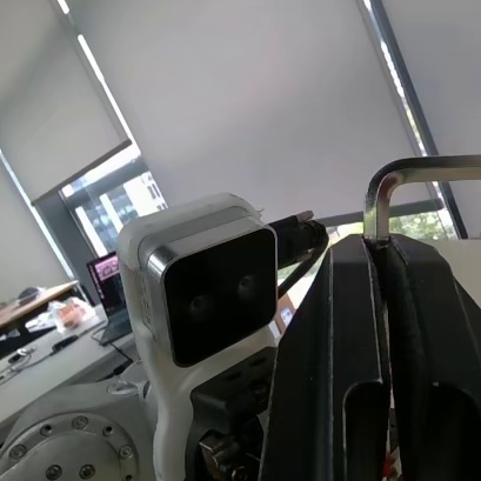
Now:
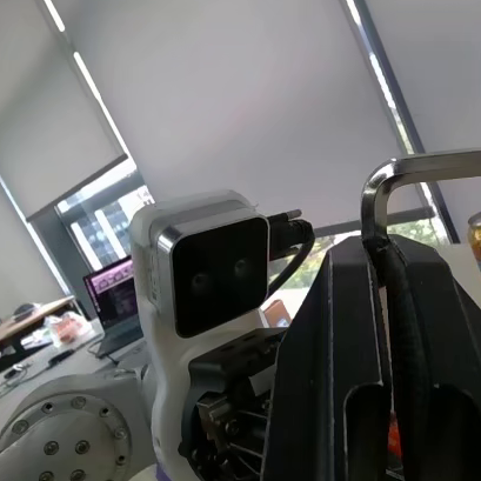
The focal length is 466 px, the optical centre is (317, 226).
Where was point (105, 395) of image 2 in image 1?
[107, 413]
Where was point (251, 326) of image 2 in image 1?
[260, 344]
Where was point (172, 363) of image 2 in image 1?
[172, 392]
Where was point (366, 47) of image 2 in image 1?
[376, 33]
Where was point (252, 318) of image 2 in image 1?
[261, 335]
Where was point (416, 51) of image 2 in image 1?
[428, 39]
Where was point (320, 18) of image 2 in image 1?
[329, 3]
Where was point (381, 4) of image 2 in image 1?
out of view
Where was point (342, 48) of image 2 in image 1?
[352, 35]
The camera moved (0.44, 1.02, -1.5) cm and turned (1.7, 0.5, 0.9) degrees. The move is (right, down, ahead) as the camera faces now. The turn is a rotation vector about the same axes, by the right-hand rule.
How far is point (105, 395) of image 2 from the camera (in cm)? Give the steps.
Same point in image 1: (107, 413)
Lens distortion: small
With the camera's turn undone = (107, 413) rotated by (-1.7, -0.5, -0.9) degrees = (103, 433)
Shift in y = 433 − 395 = 38 px
Pixels from centre = 433 − 226 = 207 px
Depth = (focal length × move down − pixels from centre × move ahead) / shift = (466 × 1.02 − 207 × (-1.5)) / 38 = (475.32 − (-310.5)) / 38 = 785.82 / 38 = 20.7 cm
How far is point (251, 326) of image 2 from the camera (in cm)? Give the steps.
Same point in image 1: (260, 344)
Lens distortion: small
With the camera's turn undone = (260, 344) rotated by (-1.7, -0.5, -0.9) degrees = (257, 360)
Shift in y = 360 − 326 = 34 px
Pixels from centre = 360 − 226 = 134 px
Depth = (focal length × move down − pixels from centre × move ahead) / shift = (466 × 1.02 − 134 × (-1.5)) / 34 = (475.32 − (-201)) / 34 = 676.32 / 34 = 19.9 cm
